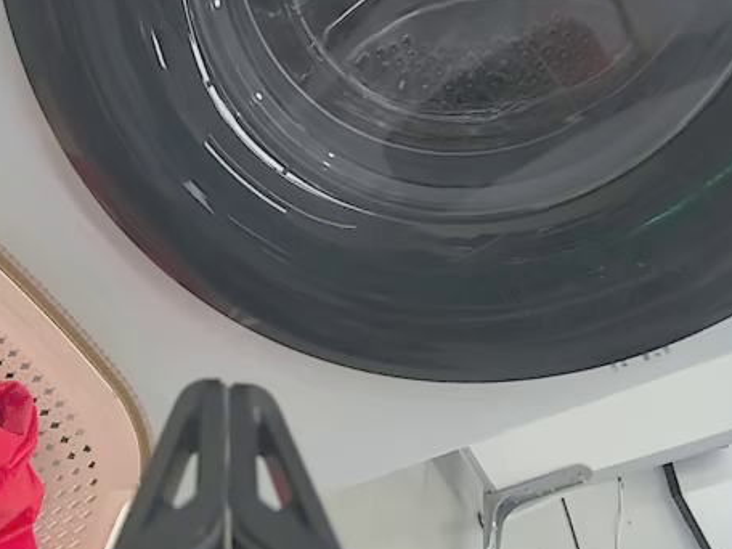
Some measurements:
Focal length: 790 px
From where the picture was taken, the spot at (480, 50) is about 45.6 centimetres away.
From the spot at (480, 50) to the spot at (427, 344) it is 16.5 centimetres.
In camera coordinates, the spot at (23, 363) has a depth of 48.7 centimetres.
